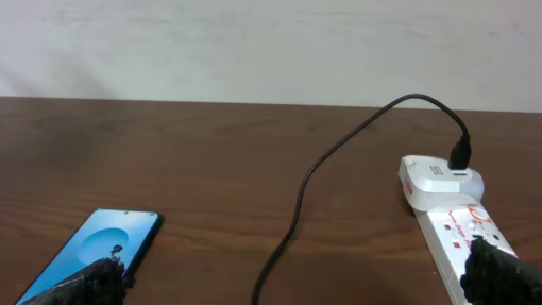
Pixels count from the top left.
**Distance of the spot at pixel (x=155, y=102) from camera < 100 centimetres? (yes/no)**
yes

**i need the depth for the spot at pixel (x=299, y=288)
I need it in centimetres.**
roughly 28.4 centimetres

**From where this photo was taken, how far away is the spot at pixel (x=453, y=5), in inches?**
roughly 20.0 inches

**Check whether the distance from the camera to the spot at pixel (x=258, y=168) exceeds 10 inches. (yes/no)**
yes

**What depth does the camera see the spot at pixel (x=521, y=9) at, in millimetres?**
roughly 500 millimetres

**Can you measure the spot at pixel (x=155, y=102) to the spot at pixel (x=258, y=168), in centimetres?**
roughly 29.1 centimetres

